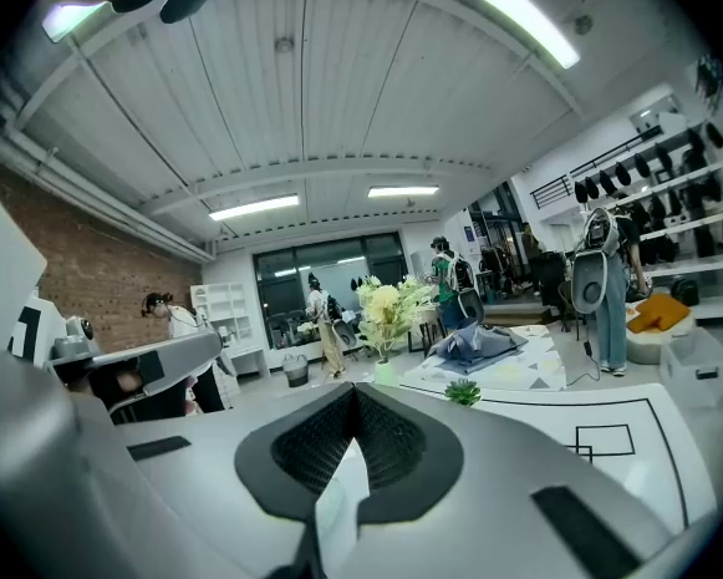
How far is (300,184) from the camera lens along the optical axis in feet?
8.100

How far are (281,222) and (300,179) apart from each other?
4.208ft

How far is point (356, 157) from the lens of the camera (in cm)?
216.4

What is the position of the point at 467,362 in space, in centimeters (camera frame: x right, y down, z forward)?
(50.1, 34.7, 79.0)

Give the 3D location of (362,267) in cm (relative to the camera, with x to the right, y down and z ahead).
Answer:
(2.8, -50.9, 423.4)

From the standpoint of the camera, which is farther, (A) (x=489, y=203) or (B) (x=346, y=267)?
(A) (x=489, y=203)

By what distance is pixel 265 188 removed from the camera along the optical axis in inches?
90.67

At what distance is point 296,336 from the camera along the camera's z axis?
149.78 inches

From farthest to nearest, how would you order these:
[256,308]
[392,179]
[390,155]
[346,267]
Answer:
[346,267] → [256,308] → [392,179] → [390,155]

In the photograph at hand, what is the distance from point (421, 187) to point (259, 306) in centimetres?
363.2

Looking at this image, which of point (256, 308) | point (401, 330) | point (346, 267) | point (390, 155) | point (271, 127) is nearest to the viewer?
point (401, 330)

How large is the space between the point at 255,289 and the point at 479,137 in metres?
4.610

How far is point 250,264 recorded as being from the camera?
3467 millimetres

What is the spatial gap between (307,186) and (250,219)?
1.298 metres

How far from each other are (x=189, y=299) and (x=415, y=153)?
14.361ft

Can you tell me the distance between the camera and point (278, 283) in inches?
149.56

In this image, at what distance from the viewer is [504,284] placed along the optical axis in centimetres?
464.0

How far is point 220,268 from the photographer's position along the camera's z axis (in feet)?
10.803

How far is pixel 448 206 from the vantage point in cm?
417.8

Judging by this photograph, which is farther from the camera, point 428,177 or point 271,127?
point 428,177

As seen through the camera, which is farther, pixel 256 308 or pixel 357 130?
pixel 256 308

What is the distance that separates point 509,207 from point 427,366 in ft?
20.891

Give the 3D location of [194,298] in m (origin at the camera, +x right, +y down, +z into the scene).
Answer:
(-2.791, 0.144, 2.515)
